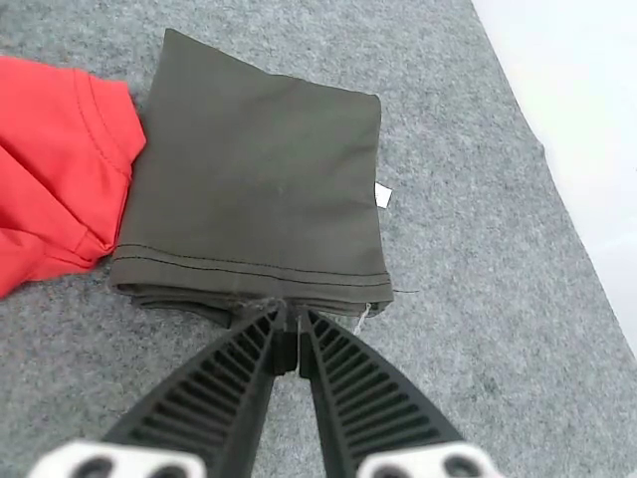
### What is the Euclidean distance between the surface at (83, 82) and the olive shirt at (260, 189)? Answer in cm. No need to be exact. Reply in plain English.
I get 10 centimetres.

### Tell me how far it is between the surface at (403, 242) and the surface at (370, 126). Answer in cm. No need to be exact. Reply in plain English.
Best guess: 9 centimetres.

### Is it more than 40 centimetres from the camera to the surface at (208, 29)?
no

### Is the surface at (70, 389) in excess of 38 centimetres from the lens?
no

